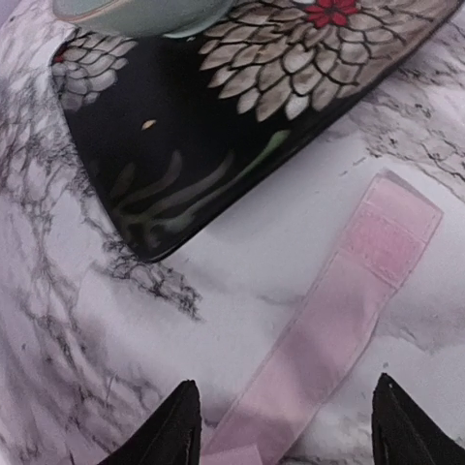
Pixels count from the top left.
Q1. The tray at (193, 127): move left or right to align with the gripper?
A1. Right

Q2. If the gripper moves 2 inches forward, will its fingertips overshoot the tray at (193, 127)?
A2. Nope

